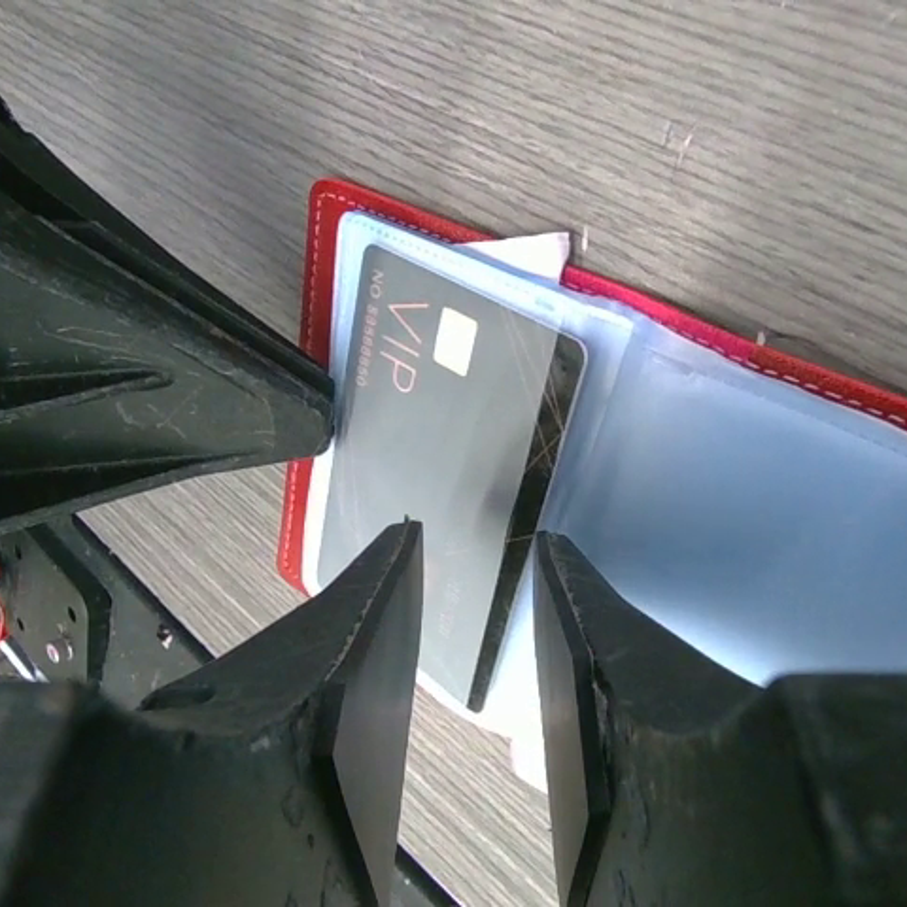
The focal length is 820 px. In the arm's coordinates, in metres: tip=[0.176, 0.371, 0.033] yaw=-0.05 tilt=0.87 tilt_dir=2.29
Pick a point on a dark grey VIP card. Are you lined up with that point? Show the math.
Dark grey VIP card: pixel (456, 395)
Spot straight below the gripper: (507, 530)
Gap right in the image ≈ -0.012 m
Gap up in the image ≈ 0.025 m
Image right, in the arm's axes = (cos(yaw), sin(yaw)) = (cos(-0.05), sin(-0.05)) = (0.999, -0.050)
Image up, in the arm's axes = (-sin(yaw), cos(yaw)) = (0.050, 0.999)
Move = gap right * image right + gap up * image up = -0.012 * (0.999, -0.050) + 0.025 * (0.050, 0.999) = (-0.011, 0.026) m
New position = tip + move = (0.176, 0.371) + (-0.011, 0.026) = (0.165, 0.397) m
Length of the move = sqrt((-0.011)^2 + 0.026^2) = 0.028 m
Lined up (within 0.02 m)? 0.028 >= 0.02, so no
